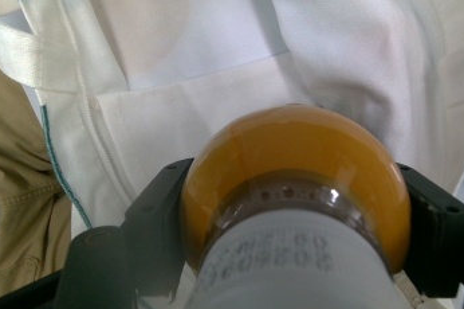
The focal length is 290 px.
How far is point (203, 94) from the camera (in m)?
0.212
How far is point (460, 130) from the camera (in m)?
0.128
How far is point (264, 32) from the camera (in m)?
0.200
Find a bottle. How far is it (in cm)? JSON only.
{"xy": [295, 219], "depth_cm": 6.2}
